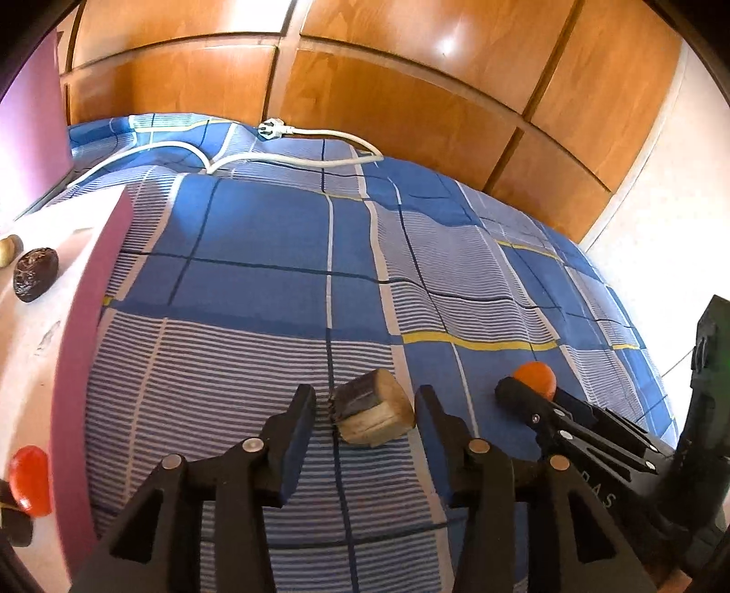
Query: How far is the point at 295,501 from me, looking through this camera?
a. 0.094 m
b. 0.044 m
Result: a.
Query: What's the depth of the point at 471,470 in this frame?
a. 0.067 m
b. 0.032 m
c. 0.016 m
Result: a.
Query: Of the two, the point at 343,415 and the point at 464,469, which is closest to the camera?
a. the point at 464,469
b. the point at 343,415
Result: a.
